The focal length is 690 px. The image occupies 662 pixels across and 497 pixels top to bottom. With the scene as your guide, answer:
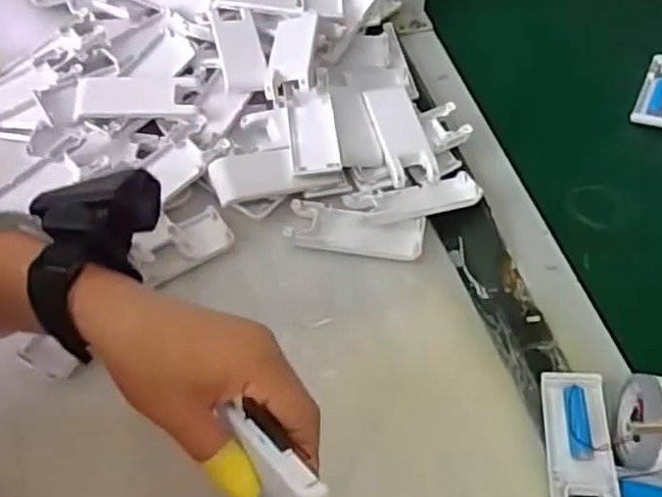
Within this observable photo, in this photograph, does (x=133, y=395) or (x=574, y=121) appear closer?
(x=133, y=395)

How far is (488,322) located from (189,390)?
245 mm

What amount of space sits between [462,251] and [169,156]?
0.784 feet

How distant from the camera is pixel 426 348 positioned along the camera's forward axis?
1.556ft

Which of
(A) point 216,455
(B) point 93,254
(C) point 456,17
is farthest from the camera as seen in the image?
(C) point 456,17

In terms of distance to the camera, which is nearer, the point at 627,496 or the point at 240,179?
the point at 627,496

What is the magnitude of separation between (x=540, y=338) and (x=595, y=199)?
0.491ft

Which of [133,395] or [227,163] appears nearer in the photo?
[133,395]

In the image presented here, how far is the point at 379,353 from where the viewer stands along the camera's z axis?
479 millimetres

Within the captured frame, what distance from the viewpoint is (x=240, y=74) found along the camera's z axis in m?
0.58

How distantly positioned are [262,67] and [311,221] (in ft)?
0.47

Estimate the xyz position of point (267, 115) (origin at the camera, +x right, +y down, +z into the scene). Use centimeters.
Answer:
(-5.2, -11.1, 57.0)

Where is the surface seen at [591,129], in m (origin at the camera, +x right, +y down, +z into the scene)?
(0.277, -0.127, 0.725)

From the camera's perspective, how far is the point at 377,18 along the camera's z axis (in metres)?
0.65

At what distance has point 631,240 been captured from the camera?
1.850 feet

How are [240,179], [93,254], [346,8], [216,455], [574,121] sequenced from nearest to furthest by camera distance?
[216,455] < [93,254] < [240,179] < [346,8] < [574,121]

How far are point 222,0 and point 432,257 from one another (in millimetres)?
328

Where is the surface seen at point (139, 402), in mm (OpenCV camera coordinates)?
(-93, 74, 338)

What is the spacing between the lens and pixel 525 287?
0.52 meters

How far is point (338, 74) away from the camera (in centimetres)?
60.9

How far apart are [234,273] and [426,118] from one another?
8.21 inches

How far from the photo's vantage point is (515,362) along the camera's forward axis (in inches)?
19.05

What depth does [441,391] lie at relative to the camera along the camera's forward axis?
1.538 feet
